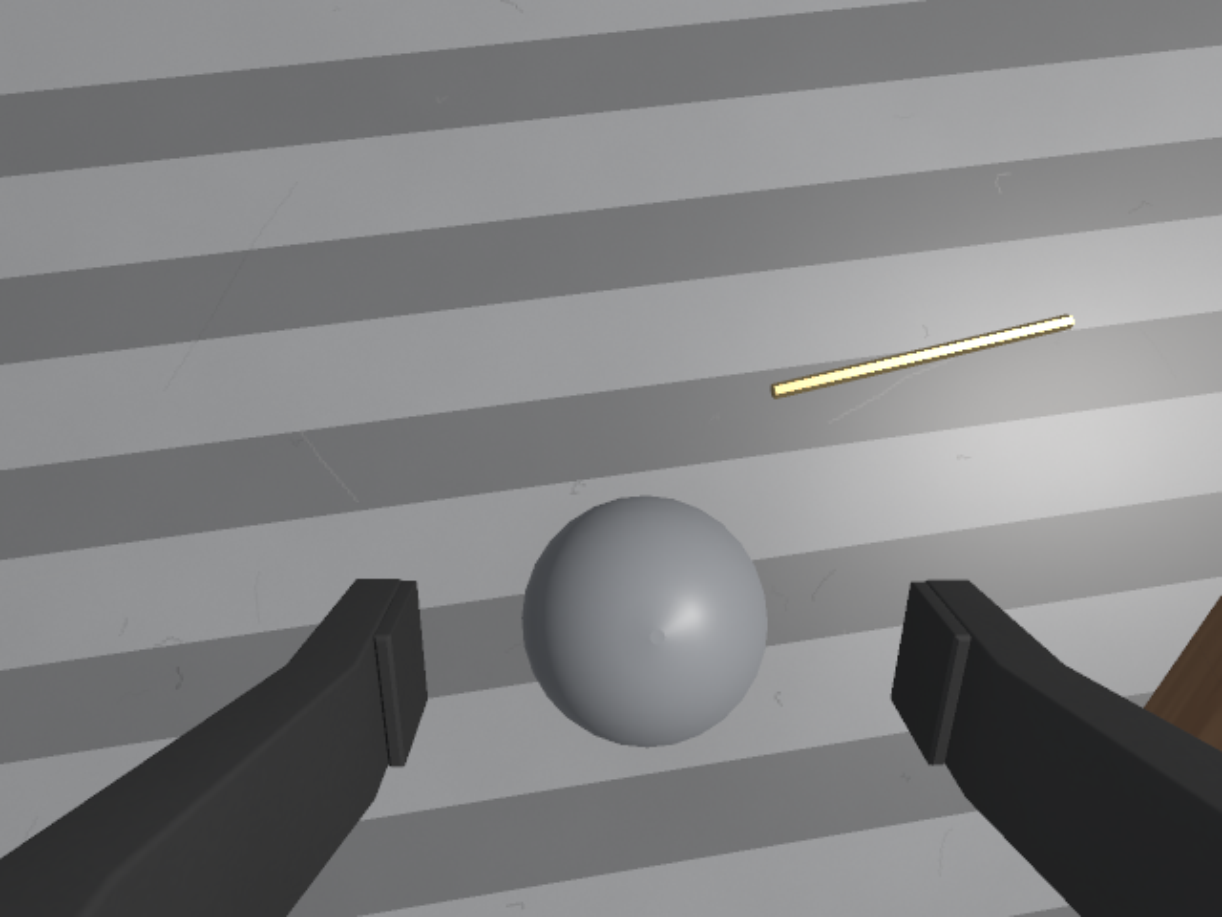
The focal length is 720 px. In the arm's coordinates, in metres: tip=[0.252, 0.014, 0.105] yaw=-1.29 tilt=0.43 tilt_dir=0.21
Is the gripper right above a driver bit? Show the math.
Driver bit: at (921, 356)
Where the gripper would land: (641, 610)
Gap right in the picture ≈ 0.060 m
Gap up in the picture ≈ 0.052 m
Picture right, in the arm's axes = (cos(yaw), sin(yaw)) = (cos(-1.29), sin(-1.29)) = (0.277, -0.961)
Picture up, in the arm's axes = (-sin(yaw), cos(yaw)) = (0.961, 0.277)
Move = gap right · picture right + gap up · picture up = 0.060 · (0.277, -0.961) + 0.052 · (0.961, 0.277) = (0.067, -0.043) m
Goal = tip + move = (0.252, 0.014) + (0.067, -0.043) = (0.319, -0.029) m
Length of the move = √(0.067² + (-0.043)²) = 0.080 m
Lined up (within 0.02 m)? 0.080 ≥ 0.02, so no
